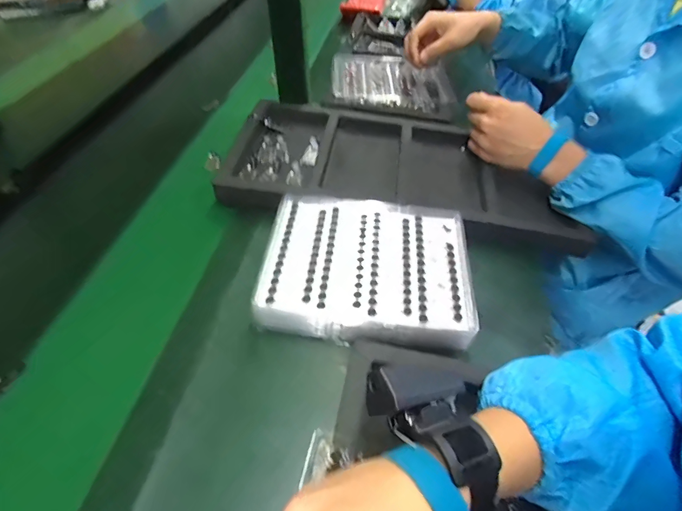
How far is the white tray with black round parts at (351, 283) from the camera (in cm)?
43.9
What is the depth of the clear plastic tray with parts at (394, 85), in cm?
75.1
